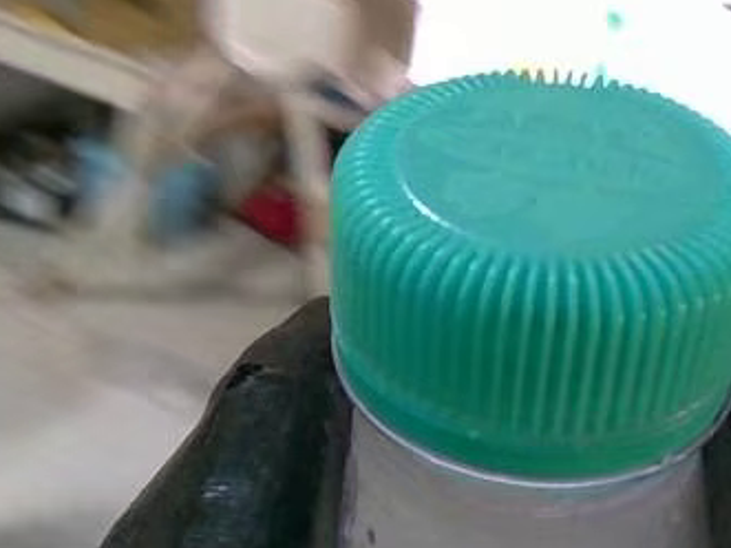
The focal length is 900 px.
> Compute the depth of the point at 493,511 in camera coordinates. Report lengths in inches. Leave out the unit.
2.7
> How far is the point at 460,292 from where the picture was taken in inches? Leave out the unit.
2.4
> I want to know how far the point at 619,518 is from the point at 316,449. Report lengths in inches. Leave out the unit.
1.0
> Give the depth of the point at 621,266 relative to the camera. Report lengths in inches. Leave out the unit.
2.3
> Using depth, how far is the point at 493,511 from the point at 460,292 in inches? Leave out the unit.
0.8
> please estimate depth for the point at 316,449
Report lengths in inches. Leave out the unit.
2.6
